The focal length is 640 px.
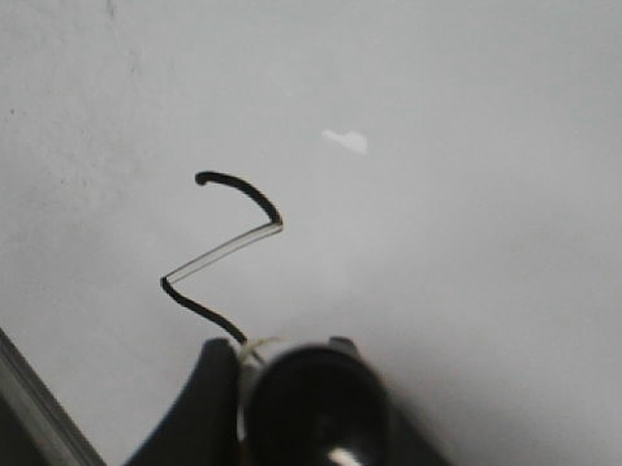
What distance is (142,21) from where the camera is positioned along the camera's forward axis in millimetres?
215

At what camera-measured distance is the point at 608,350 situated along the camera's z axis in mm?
141

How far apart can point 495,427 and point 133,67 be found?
0.16 metres

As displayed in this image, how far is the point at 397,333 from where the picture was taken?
0.553 ft

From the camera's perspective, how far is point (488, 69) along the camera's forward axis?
15.3 centimetres

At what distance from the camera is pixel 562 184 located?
0.14m

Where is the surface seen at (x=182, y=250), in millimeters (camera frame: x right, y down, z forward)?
(-42, 6, 208)

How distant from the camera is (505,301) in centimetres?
15.3

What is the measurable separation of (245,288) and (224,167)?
0.125ft

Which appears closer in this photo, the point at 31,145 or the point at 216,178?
the point at 216,178

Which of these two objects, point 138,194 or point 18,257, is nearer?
point 138,194

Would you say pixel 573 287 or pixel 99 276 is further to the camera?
pixel 99 276

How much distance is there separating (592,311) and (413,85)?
0.224ft

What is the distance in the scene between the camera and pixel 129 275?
22.2cm

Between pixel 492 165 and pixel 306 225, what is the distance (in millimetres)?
55

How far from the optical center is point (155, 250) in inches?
8.45

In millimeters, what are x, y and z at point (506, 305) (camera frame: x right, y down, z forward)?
(46, 17, 153)

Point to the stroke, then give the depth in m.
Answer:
(249, 190), 0.192 m
